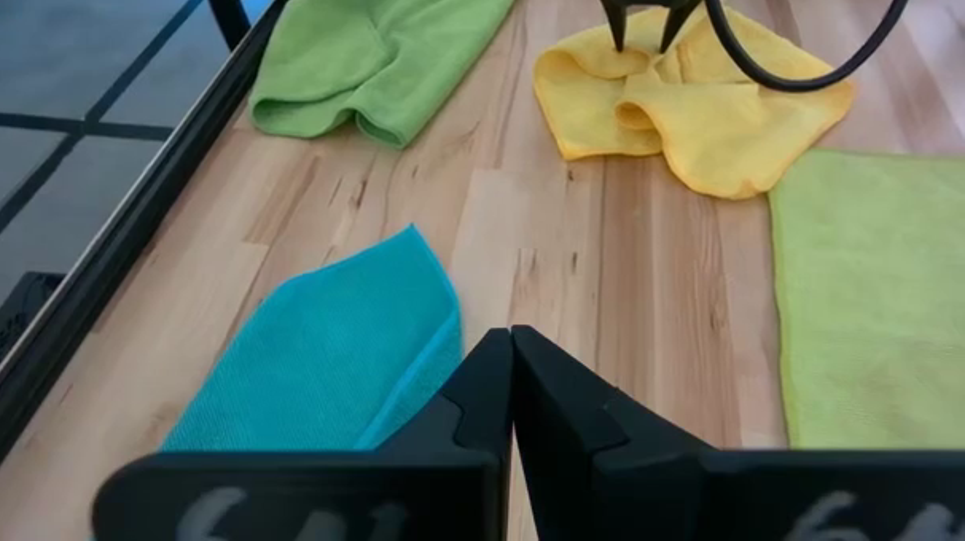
Query: I'm the arm. In my wrist camera, how far is the yellow towel at pixel (637, 102) above or below where I'm pointing?
Result: up: 1.4 inches
Query: How should the jaws travel relative to themselves to get to the teal towel at pixel (344, 352)?
Result: left: 3.1 inches, then down: 4.0 inches, then forward: 6.9 inches
Query: How far to the left or right of where the gripper is pointing is the lime green towel at pixel (867, 209)?
Result: right: 10.3 inches
Query: How much distance separates the camera from the yellow towel at pixel (637, 102)?
Result: approx. 14.4 inches
